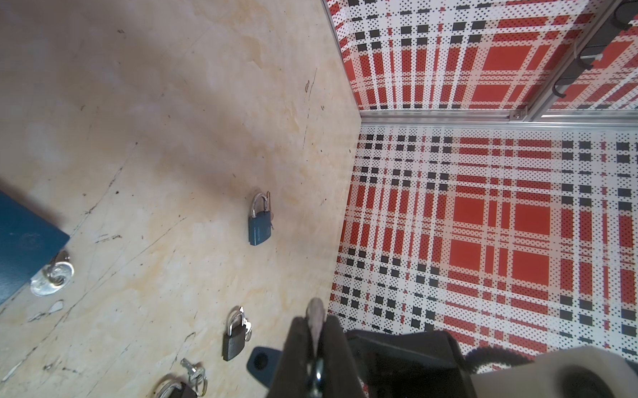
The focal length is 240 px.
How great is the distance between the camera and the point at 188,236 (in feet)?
0.767

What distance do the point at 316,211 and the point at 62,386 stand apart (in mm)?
407

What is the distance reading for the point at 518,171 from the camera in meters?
0.665

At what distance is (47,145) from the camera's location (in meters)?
0.137

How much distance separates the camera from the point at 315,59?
1.423ft

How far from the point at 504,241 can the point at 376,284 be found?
0.350 meters

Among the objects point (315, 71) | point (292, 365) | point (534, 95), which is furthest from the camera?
point (534, 95)

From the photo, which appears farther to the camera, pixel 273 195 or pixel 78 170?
pixel 273 195

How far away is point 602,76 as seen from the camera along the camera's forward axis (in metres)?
0.508

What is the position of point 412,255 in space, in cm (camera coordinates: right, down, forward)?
(27.1, 15.2, 71.1)

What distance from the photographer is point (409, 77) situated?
64.3 cm

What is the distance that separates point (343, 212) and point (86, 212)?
1.963 ft

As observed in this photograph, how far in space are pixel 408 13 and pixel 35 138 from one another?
0.583 meters

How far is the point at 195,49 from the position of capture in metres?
0.213

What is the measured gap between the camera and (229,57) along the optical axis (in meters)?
0.250

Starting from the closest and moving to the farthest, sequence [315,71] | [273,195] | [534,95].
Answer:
1. [273,195]
2. [315,71]
3. [534,95]

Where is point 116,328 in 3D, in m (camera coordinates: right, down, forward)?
(-0.155, 0.092, 0.184)

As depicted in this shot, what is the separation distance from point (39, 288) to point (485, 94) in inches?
32.82

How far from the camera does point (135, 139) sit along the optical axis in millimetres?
179

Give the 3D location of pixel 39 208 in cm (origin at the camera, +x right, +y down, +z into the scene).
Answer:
(-16.2, 0.5, 13.8)

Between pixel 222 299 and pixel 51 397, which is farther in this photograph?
pixel 222 299

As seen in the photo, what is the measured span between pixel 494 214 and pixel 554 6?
0.435 m
